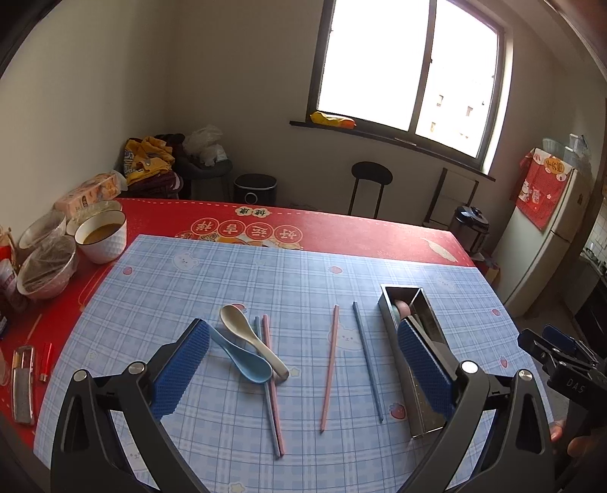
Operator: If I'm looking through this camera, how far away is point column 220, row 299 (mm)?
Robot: approximately 389 mm
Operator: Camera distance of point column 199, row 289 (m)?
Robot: approximately 0.399 m
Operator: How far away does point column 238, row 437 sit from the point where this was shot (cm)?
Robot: approximately 21.2 cm
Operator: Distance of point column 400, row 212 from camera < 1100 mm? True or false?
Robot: false
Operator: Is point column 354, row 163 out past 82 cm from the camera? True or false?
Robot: true
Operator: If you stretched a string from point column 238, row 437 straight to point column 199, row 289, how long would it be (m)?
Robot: approximately 0.268 m
